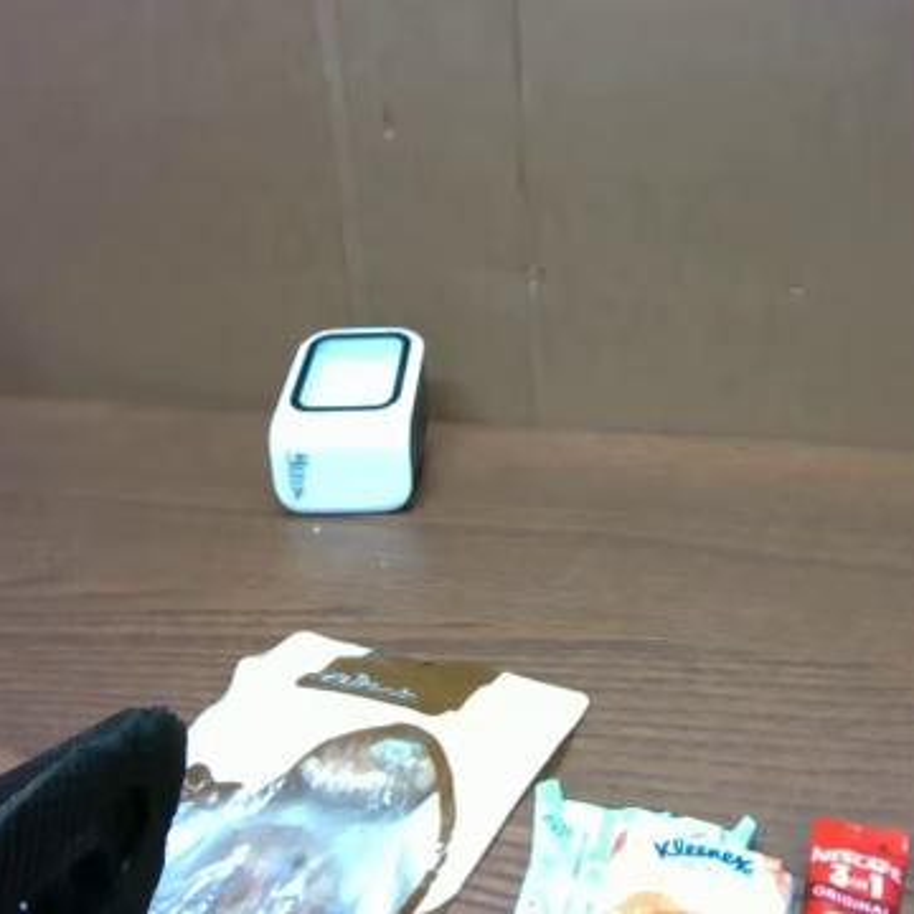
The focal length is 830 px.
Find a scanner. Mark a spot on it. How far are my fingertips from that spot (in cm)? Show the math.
Where the fingertips would meet: pixel (577, 756), depth ~ 9.5 cm
Scanner: pixel (346, 417), depth ~ 51.7 cm
Forward = object depth - fingertip depth = 51.7 - 9.5 = 42.2 cm
Right of the fingertips ~ -14.6 cm
Down from the fingertips ~ -5.7 cm
Straight-line distance = sqrt(forward**2 + right**2 + down**2) = sqrt(42.2**2 + (-14.6)**2 + (-5.7)**2) = 45.0 cm
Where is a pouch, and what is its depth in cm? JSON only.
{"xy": [371, 788], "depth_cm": 32.4}
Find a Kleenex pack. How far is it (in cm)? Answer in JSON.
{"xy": [648, 859], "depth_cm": 26.7}
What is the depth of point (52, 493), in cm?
56.7
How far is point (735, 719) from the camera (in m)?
0.354
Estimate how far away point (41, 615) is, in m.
0.435
